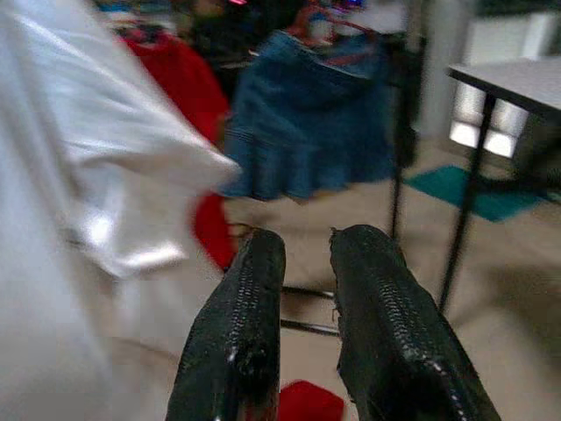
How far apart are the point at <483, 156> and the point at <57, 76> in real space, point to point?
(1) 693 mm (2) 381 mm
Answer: (1)
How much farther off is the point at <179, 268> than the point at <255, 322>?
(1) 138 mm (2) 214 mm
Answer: (2)
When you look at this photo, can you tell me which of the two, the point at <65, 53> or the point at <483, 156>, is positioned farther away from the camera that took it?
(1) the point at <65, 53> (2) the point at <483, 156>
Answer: (2)
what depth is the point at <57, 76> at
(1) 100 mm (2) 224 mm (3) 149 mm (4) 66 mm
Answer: (2)
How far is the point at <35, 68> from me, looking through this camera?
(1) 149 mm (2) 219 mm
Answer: (2)
